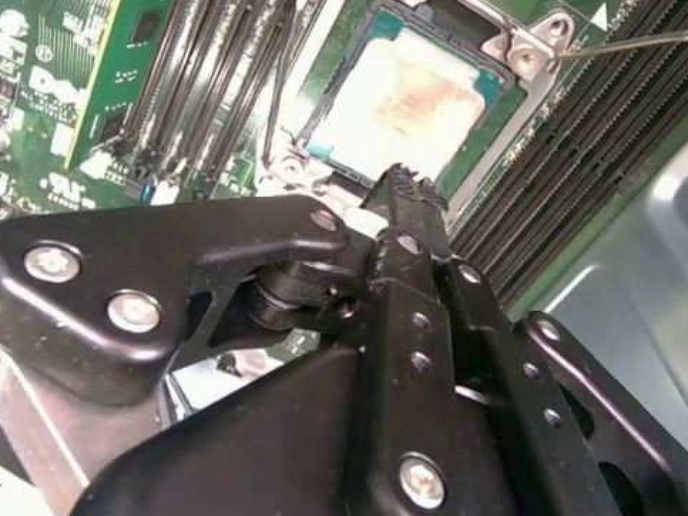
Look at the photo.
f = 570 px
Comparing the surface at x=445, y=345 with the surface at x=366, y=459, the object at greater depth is the surface at x=445, y=345.
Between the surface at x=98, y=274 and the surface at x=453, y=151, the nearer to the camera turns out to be the surface at x=98, y=274.
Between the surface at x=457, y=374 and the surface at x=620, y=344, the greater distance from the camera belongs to the surface at x=620, y=344.
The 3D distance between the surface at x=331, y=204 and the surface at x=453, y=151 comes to 1.8 inches.
